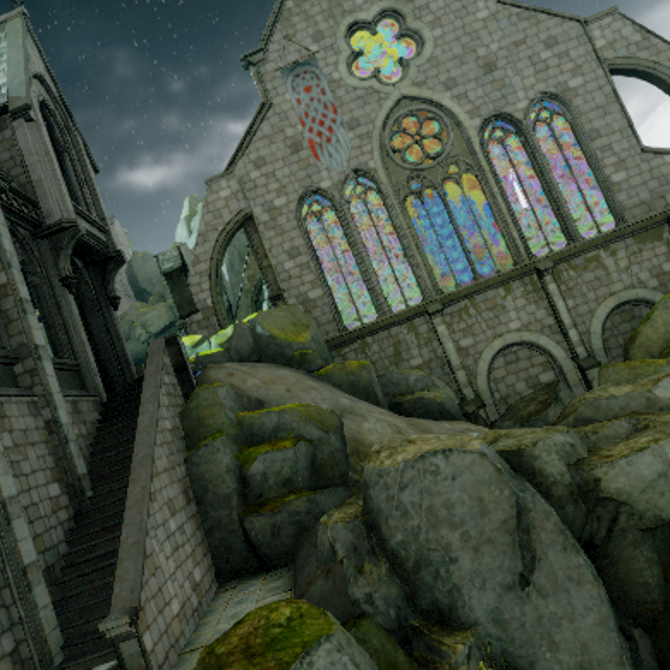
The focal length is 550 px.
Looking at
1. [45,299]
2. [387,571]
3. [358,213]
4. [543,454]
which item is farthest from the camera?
[358,213]

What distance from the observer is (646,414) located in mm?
13447

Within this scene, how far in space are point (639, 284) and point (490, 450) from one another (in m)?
18.5

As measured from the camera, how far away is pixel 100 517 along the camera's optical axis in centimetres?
1187

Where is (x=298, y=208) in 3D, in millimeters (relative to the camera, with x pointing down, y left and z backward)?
(-5853, 1865, -25893)

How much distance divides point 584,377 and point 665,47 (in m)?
14.9

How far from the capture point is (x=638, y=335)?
24.0 meters

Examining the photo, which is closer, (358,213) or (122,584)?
(122,584)

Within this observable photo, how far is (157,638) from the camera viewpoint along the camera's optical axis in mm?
9160

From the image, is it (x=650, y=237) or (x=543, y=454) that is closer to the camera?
(x=543, y=454)

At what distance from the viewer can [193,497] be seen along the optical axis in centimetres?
1415

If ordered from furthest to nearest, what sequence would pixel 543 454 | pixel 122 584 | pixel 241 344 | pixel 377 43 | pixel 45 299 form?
pixel 377 43 → pixel 241 344 → pixel 45 299 → pixel 543 454 → pixel 122 584

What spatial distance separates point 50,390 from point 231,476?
5.16m

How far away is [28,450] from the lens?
11.4m

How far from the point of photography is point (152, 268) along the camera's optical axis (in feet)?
195

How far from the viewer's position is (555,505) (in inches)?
413

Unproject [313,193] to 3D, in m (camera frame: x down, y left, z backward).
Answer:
(-6.61, 1.16, -26.19)

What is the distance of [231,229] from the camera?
25.7m

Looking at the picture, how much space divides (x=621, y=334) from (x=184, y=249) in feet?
118

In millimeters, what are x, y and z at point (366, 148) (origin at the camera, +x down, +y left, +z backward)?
(-8585, -1287, -26295)

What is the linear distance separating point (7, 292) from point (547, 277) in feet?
69.2

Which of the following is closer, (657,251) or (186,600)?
(186,600)

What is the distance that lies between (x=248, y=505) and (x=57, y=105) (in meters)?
17.0
